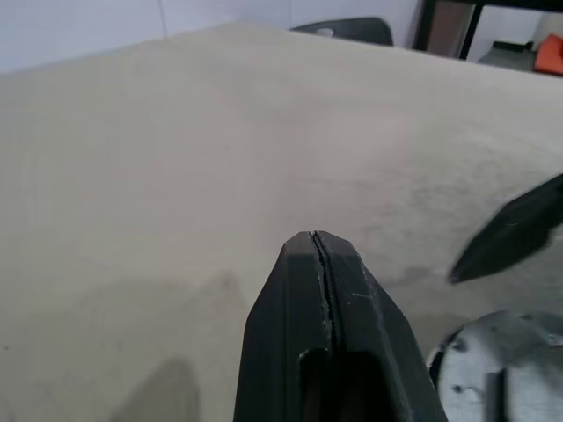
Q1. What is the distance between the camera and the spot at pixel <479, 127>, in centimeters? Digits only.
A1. 33.9

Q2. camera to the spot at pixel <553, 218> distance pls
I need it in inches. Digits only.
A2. 6.0

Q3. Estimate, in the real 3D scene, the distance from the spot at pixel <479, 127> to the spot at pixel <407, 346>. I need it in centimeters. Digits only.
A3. 34.5

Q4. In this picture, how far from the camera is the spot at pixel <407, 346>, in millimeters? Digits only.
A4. 62

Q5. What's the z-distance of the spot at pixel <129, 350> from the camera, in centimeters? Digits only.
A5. 15.3

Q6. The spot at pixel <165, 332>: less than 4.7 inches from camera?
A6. No.

